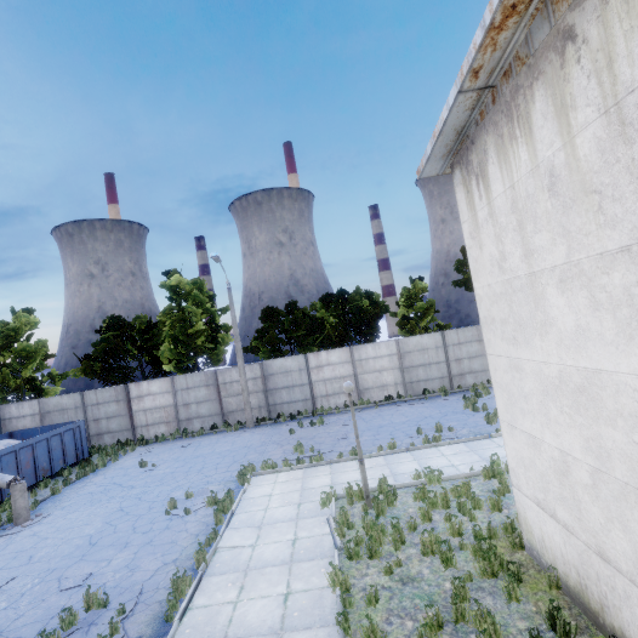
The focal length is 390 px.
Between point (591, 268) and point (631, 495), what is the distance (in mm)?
2696

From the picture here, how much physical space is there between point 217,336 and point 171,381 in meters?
4.37

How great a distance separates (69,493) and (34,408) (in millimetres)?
11454

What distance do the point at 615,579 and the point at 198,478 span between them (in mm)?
13905

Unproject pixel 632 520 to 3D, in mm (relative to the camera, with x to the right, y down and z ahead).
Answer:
(3703, 2384, 4713)

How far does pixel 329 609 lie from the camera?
7.15 meters

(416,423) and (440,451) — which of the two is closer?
(440,451)

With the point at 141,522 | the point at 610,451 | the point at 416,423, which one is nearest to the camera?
the point at 610,451

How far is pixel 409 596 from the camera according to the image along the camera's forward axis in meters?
7.16

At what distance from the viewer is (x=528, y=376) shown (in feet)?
21.5

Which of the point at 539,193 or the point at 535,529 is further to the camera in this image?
the point at 535,529

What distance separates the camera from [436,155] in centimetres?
771

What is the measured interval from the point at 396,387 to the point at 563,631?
18.9 m

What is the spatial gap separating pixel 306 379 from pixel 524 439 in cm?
1824

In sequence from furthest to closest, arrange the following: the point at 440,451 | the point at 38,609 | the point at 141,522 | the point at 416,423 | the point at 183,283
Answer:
the point at 183,283 → the point at 416,423 → the point at 440,451 → the point at 141,522 → the point at 38,609

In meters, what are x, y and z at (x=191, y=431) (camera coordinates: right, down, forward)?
(-8.15, 7.09, 24.64)

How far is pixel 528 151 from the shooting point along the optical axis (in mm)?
5405

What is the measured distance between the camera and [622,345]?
435 centimetres

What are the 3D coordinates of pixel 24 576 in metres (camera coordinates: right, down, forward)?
(-7.63, 6.66, 10.07)

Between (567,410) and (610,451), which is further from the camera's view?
(567,410)

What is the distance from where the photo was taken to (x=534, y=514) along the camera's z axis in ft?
23.7

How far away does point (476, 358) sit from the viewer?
24530 mm

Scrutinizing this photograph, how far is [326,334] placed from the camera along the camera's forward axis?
98.5 feet
